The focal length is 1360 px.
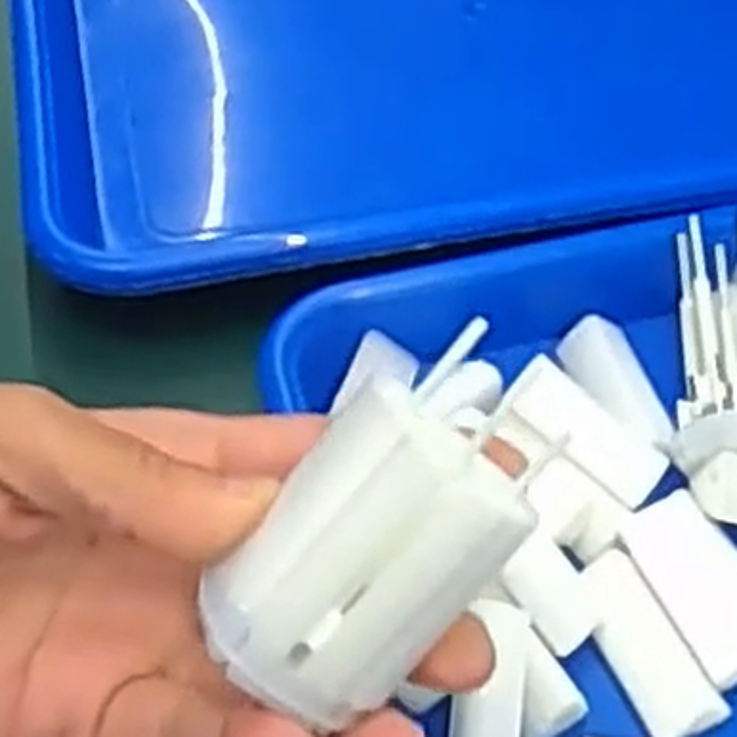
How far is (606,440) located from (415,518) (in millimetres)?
140

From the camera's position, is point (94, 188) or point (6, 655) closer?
point (6, 655)

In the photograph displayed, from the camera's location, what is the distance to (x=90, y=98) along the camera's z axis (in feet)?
1.502

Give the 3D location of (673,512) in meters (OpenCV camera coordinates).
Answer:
(0.080, 0.037, 0.360)

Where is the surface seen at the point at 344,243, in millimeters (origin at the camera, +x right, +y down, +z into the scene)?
(-7, -37, 399)

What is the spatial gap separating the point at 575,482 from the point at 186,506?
13.7 cm

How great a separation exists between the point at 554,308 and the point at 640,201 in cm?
4.1

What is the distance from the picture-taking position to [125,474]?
25.3 centimetres

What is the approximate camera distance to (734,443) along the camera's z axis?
1.157 ft

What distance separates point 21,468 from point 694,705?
0.564ft

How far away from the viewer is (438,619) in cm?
24.5

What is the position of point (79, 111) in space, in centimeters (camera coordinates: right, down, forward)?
(-9.7, -8.6, 44.9)

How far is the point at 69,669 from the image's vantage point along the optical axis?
0.275m

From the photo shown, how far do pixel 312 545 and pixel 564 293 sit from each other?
0.187m

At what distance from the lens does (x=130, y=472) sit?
253 millimetres

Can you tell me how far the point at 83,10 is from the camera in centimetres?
47.7

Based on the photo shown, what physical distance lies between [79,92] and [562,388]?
19.9 cm

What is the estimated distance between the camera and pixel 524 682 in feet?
1.084

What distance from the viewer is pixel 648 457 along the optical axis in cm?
36.8
